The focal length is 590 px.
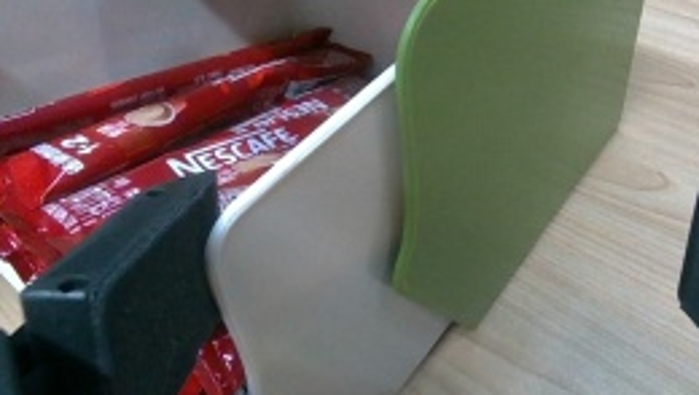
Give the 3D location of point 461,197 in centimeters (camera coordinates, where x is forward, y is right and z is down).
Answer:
(14.2, 2.7, 0.0)

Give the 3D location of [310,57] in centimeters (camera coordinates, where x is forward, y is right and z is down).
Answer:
(21.9, -1.4, -5.2)

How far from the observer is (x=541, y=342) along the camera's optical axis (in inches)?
7.44

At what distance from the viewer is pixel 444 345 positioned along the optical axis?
195mm

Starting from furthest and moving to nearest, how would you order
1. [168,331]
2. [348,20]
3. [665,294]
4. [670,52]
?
[670,52], [348,20], [665,294], [168,331]

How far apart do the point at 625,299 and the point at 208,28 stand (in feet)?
0.585

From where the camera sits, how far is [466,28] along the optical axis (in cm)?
11.2

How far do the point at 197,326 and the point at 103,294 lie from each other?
0.023m

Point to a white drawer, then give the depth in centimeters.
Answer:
[310, 261], 10.0 centimeters

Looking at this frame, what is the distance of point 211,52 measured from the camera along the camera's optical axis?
0.226 meters

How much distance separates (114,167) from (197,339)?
109mm

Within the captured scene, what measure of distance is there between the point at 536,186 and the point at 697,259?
0.319ft

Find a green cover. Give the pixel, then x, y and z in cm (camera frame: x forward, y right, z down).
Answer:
(525, 30), at (13.4, 4.2, -3.9)

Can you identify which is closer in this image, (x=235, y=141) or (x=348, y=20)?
(x=235, y=141)

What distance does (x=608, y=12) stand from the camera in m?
0.175

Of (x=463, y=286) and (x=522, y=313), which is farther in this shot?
(x=522, y=313)

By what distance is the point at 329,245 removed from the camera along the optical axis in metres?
0.102

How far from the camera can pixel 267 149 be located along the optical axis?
0.595ft

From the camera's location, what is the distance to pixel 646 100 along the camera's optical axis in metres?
0.254
